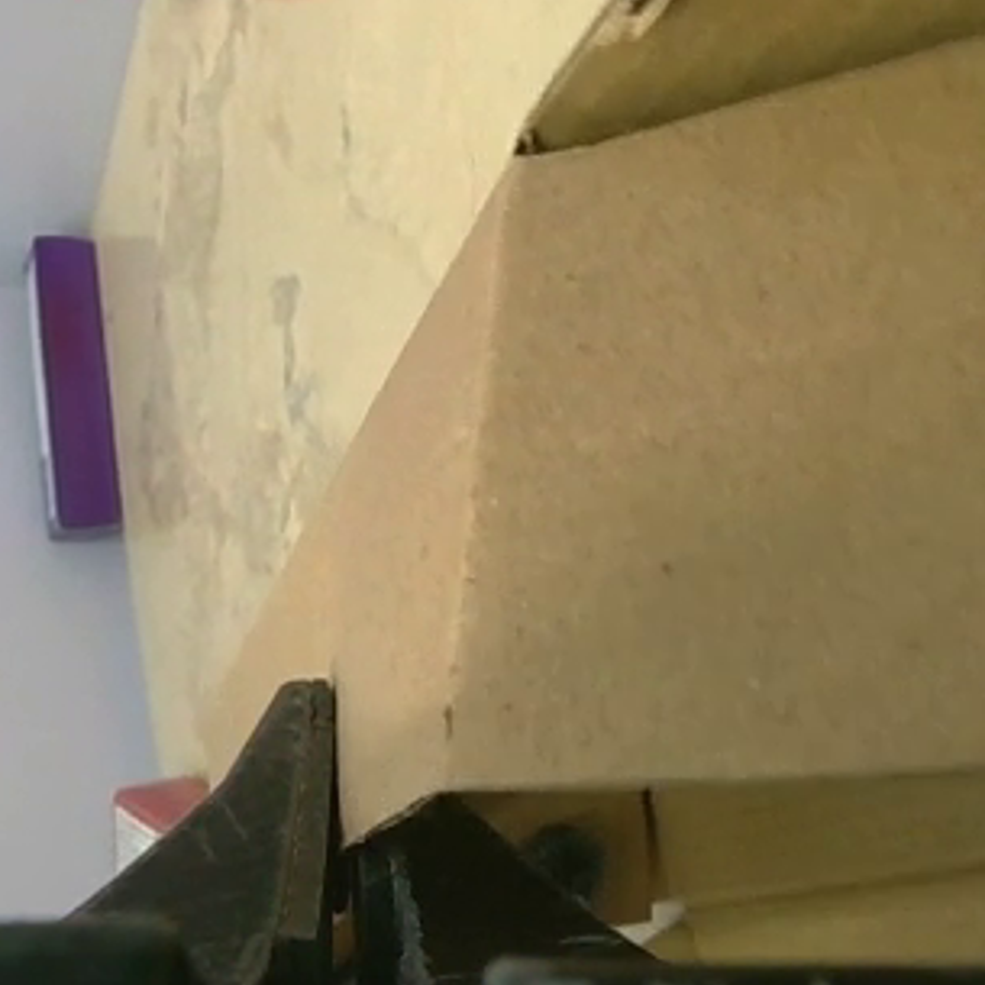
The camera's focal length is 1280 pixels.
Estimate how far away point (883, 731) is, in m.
0.070
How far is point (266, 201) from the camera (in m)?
0.483
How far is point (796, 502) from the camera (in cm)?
7.7
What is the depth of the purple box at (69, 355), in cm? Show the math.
Physical span ≈ 19.1 cm
Opposite edges: (59, 235), (85, 535)
Apparent span = √((85 - 59)² + (535 - 235)²) = 301 px
Depth = focal length · physical span / apparent span = 1280 · 19.1 / 301 = 81.2 cm
